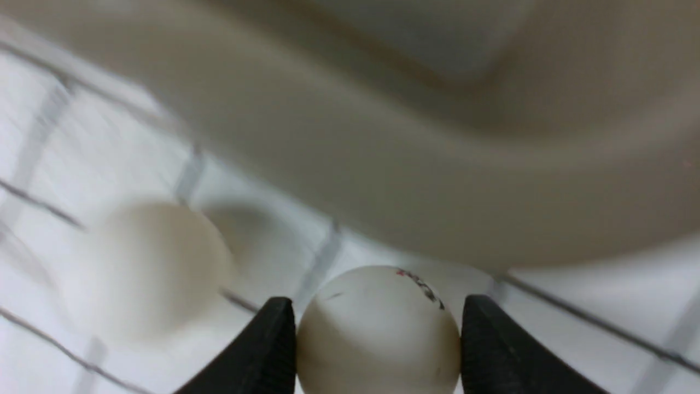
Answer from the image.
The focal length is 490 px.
Query: Less than 0.071 m between the lens and the surface at (598, 151)?
A. No
B. Yes
Result: A
Query: Which is at a greater distance from the camera, the surface at (384, 279) or the surface at (217, 54)?
A. the surface at (217, 54)
B. the surface at (384, 279)
Result: A
Query: How far away from the viewer does the surface at (427, 227) sit?
A. 0.138 m
B. 0.226 m
Result: A
Query: is the camera less than 0.091 m away from the surface at (654, 377)
A. No
B. Yes
Result: A
Query: Tell me the distance between the camera and the surface at (95, 122).
A. 0.260 m
B. 0.150 m
Result: B
Query: How far into the scene is the surface at (429, 361), counting from the camera?
A. 0.052 m
B. 0.026 m
C. 0.013 m
D. 0.104 m
Result: D
